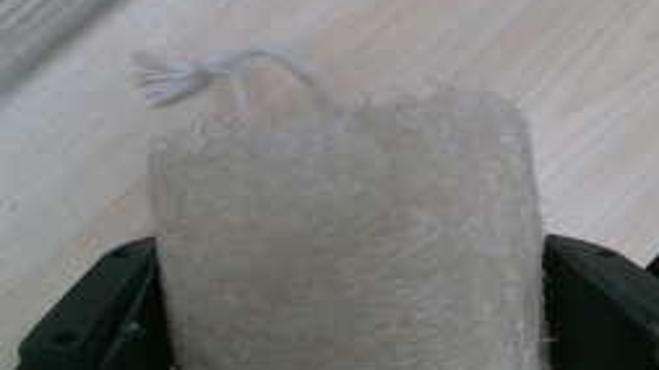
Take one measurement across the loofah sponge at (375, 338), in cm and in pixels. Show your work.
Physical size ≈ 5.4 cm
Endpoints: (179, 368), (539, 314)
Apparent size = √((539 − 179)² + (368 − 314)²) = 364 px
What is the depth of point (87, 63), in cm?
14.4
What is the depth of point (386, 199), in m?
0.072
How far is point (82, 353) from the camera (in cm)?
6.6
